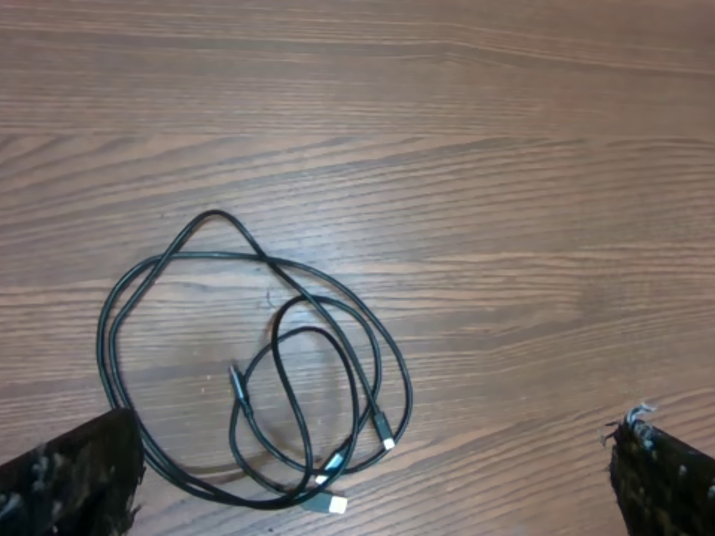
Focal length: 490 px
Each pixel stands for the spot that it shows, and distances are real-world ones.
**Question:** Give me the direct distance from point column 17, row 480 to point column 697, row 189.
**Answer:** 25.9 inches

**Question:** Give me the direct distance from point column 589, row 45 to point column 140, row 445.
**Answer:** 23.9 inches

**Question:** Give me the direct distance from point column 245, row 392 to point column 325, row 313.
**Answer:** 3.6 inches

